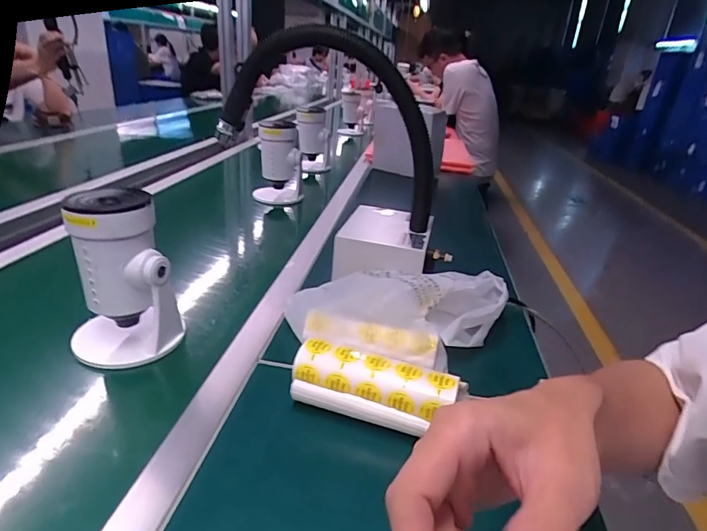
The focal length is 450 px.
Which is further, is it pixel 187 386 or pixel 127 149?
pixel 127 149

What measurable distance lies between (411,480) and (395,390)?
0.843 feet

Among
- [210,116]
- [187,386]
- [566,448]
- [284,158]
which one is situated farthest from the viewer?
[210,116]

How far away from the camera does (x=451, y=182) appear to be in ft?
4.553

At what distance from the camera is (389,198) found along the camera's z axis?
54.79 inches

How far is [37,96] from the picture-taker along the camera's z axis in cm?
140.7

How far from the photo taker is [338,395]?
1.441ft

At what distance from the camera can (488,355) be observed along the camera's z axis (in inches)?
23.27

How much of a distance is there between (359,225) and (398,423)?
30.6 cm

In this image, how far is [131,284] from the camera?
0.473m

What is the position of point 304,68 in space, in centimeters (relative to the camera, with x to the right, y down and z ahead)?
(-29.1, -117.1, 268.0)

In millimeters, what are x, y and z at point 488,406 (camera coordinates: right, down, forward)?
(60, 63, 201)

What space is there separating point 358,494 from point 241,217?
54.18 inches

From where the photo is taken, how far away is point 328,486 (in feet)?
1.411

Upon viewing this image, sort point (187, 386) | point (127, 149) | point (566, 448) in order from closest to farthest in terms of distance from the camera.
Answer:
1. point (566, 448)
2. point (187, 386)
3. point (127, 149)

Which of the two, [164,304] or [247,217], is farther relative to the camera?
[247,217]

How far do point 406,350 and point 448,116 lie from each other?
1596mm

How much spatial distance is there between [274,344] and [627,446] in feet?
1.218

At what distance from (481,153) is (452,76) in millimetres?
654

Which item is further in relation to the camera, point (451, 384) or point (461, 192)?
point (461, 192)

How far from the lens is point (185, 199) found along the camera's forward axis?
140.6 centimetres

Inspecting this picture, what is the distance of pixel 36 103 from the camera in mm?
1413

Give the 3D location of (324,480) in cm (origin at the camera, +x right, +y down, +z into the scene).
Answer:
(-2.8, 20.7, 43.4)
